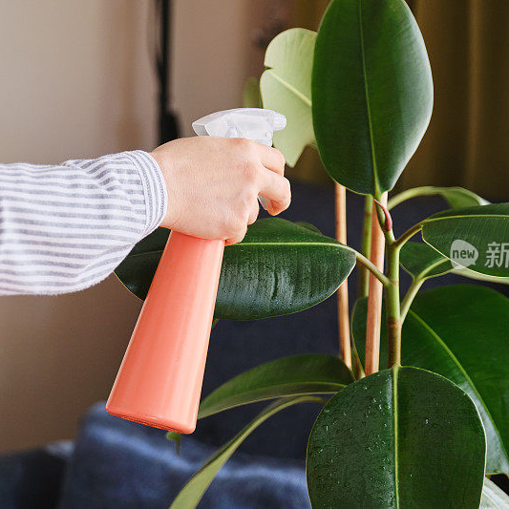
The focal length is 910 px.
How far is the spray bottle near (181, 308) from where the picture was taken? -> 0.681m
Work out how far the white spray nozzle near (243, 126) is from the camera's viewpoint. -> 0.728m
depth from camera for the large green leaf near (259, 269) -> 0.747m
